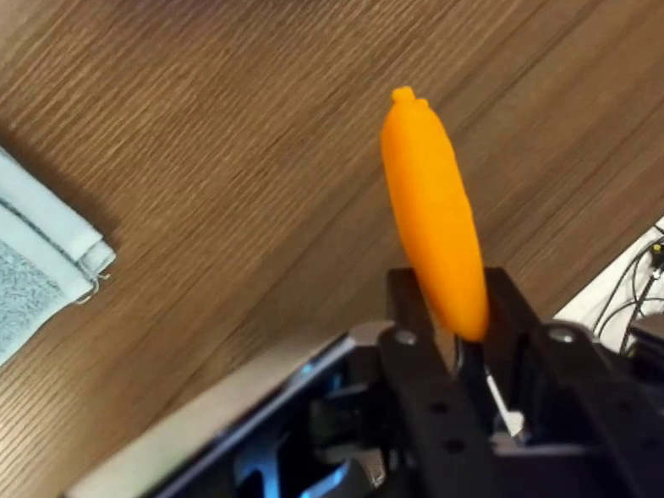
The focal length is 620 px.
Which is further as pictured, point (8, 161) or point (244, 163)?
point (244, 163)

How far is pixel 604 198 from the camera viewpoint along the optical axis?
38.6cm

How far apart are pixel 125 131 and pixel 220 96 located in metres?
0.047

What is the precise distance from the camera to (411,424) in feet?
0.308

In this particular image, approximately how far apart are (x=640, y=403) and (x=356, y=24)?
248 millimetres

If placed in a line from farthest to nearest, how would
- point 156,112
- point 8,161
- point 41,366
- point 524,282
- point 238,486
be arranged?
1. point 524,282
2. point 41,366
3. point 156,112
4. point 8,161
5. point 238,486

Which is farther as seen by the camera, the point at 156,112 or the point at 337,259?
the point at 337,259

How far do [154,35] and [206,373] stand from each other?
19.0cm

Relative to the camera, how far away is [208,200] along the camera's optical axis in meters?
0.322

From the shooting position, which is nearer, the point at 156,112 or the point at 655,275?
the point at 156,112

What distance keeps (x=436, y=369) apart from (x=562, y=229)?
0.301 metres

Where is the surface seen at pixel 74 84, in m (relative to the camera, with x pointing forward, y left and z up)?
(0.281, 0.115, 0.074)

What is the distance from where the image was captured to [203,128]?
305 millimetres

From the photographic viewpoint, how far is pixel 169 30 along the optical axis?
0.282 meters

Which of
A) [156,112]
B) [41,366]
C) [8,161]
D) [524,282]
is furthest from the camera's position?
[524,282]

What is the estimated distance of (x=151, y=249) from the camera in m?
0.325

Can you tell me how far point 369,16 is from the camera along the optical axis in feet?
0.994

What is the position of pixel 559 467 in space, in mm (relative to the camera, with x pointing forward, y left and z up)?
(94, -34, -33)

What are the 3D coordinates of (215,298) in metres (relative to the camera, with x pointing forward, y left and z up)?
(0.348, 0.065, -0.027)

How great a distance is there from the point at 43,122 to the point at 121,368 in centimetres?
14.1

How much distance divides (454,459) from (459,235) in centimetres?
7.8

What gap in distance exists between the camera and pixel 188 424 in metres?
0.101

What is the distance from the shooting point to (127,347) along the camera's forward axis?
0.346m
